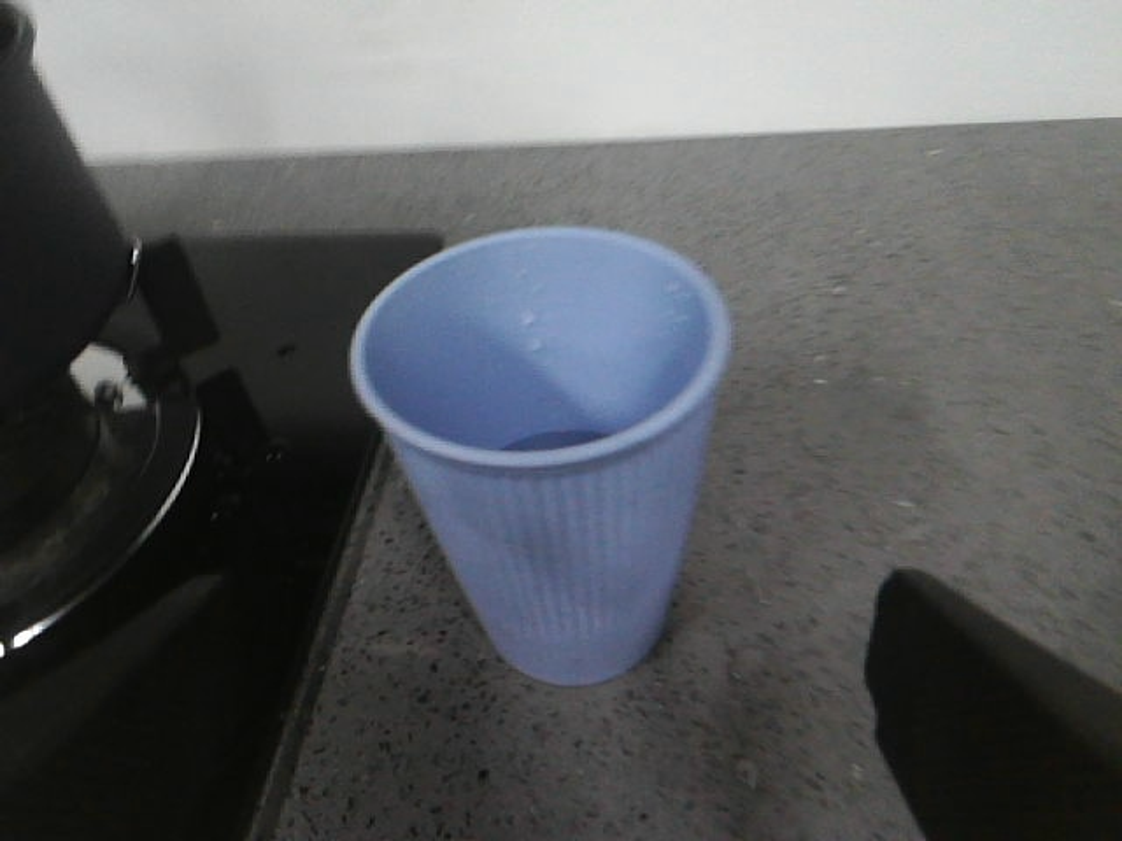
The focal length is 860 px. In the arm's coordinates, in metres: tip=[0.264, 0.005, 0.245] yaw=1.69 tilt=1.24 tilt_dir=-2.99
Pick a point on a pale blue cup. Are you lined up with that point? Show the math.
Pale blue cup: at (535, 368)
Spot straight below the gripper: below the image
Gap right in the image ≈ -0.014 m
Gap up in the image ≈ 0.121 m
Image right, in the arm's axes = (cos(yaw), sin(yaw)) = (cos(1.69), sin(1.69)) = (-0.119, 0.993)
Image up, in the arm's axes = (-sin(yaw), cos(yaw)) = (-0.993, -0.119)
Move = gap right · image right + gap up · image up = -0.014 · (-0.119, 0.993) + 0.121 · (-0.993, -0.119) = (-0.118, -0.028) m
New position = tip + move = (0.264, 0.005) + (-0.118, -0.028) = (0.146, -0.023) m
Distance to move = √((-0.118)² + (-0.028)²) = 0.121 m
Lined up (within 0.02 m)? 0.121 ≥ 0.02, so no
